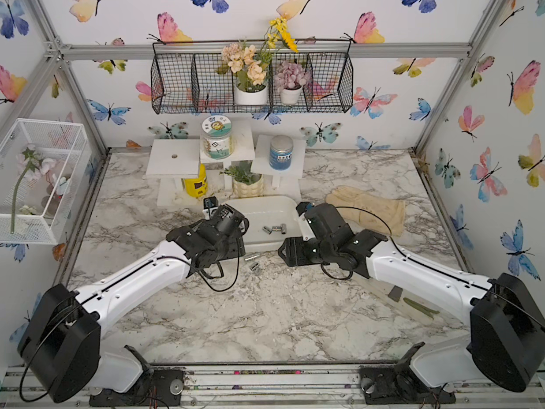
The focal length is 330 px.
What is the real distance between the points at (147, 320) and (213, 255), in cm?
37.4
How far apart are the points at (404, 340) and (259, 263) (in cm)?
40.7
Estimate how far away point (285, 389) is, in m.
0.761
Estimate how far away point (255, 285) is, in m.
0.914
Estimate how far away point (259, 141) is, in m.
1.044
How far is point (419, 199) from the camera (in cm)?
110.0
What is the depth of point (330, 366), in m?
0.791
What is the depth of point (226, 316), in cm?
86.1
